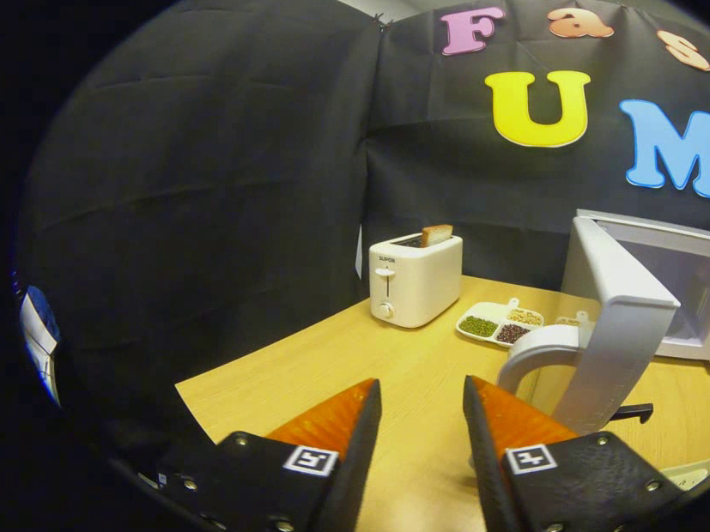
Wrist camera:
1. What is the distance between the camera and the bread slice at 436,234?
0.492 meters.
2. Guess how far the white toaster at 415,280 is from the lens.
0.445 meters.
3. quick q: the white divided dish at 499,324 under 0.3 meters from the cam?
No.
4. What's the distance between the bread slice at 436,234 and the white divided dish at 499,324?
0.226 meters.
5. Does the gap between the lens and the wooden table at 348,364 exceed 0.2 meters?
Yes.
6. What's the z-distance of the spot at 439,249 from the camera?
0.465 meters.
7. Which is the closer of the two, the spot at 356,293 or the spot at 265,442?
The spot at 265,442.
8. Which is nearer to us in this shot, the spot at 330,97 or the spot at 530,135?
The spot at 530,135.
